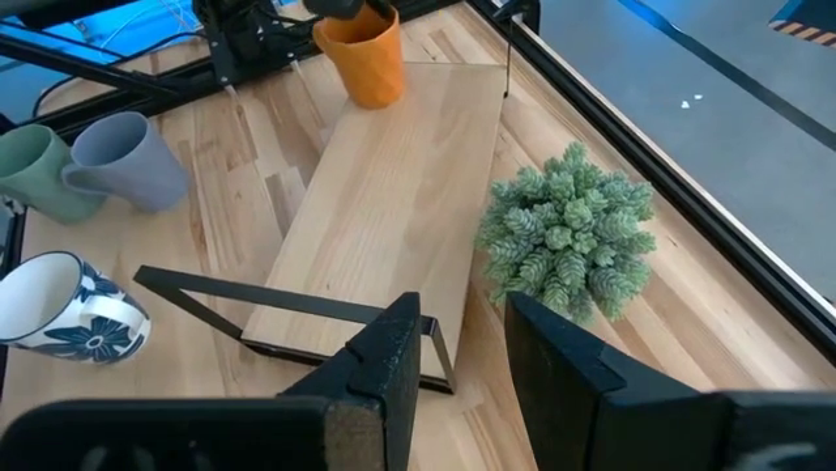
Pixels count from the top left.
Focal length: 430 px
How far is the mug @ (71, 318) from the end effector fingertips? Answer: 39.9 cm
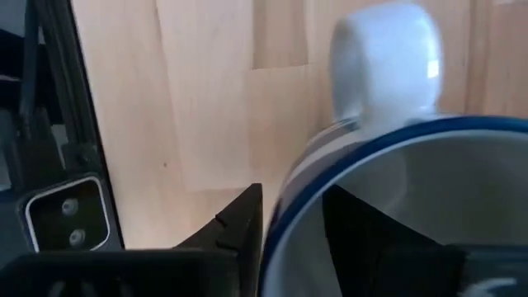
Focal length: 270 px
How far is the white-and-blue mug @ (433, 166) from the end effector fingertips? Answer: 6.6 cm
